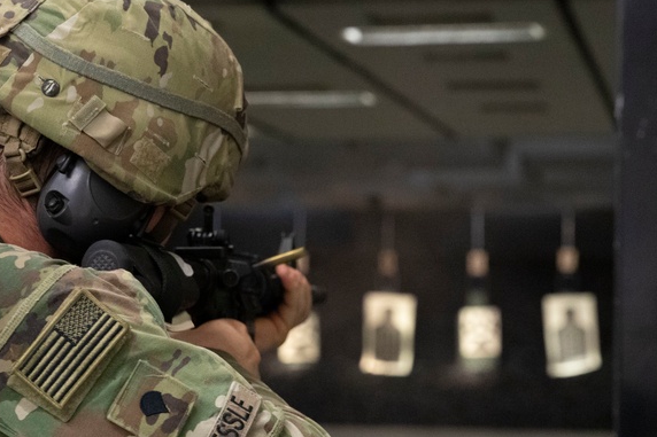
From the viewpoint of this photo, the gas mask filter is 5.2 feet away.
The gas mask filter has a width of 0.3 feet.
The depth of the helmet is 5.2 feet.
